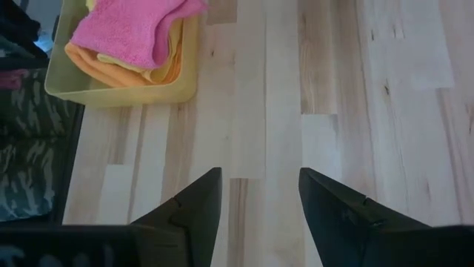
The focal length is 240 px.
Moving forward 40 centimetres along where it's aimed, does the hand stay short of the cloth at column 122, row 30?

No

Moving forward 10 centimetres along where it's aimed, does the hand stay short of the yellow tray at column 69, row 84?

Yes

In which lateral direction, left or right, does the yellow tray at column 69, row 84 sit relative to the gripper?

left

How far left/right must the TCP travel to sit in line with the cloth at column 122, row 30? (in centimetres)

left: 14.7

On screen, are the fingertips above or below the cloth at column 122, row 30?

Below

